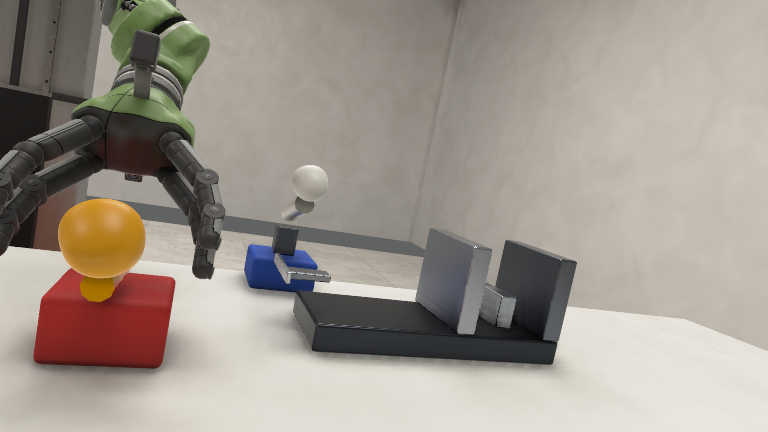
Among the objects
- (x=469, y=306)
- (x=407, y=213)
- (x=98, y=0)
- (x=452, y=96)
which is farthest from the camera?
(x=407, y=213)

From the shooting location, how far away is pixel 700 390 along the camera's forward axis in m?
0.631

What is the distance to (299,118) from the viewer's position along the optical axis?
6.605 m

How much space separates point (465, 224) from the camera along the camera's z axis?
19.740ft

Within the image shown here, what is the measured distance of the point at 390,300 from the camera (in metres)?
0.651

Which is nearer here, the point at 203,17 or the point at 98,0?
the point at 98,0

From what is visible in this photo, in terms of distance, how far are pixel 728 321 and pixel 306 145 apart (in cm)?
502.5

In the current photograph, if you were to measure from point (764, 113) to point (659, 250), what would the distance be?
104.3cm

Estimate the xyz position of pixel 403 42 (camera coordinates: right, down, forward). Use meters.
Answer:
(0.264, -2.352, 6.910)

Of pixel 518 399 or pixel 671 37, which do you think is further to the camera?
pixel 671 37

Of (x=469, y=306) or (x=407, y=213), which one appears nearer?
(x=469, y=306)

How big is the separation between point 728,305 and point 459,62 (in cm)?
469.1

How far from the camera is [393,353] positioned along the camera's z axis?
538 mm

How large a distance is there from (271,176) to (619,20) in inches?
169.44

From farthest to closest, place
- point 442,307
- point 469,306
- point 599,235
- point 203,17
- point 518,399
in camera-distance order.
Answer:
point 203,17 → point 599,235 → point 442,307 → point 469,306 → point 518,399

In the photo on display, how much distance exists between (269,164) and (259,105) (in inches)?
29.48

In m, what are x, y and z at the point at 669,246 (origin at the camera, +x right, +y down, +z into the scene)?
(1.930, 0.206, 3.446)

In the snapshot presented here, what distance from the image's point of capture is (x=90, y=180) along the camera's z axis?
5.921 meters

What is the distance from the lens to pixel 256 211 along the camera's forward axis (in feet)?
21.674

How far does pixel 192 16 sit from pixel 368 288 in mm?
6168

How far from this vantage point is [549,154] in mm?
4770

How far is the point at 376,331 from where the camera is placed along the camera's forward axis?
0.528 metres

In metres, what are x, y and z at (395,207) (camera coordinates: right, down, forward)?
(0.163, -0.121, 7.244)
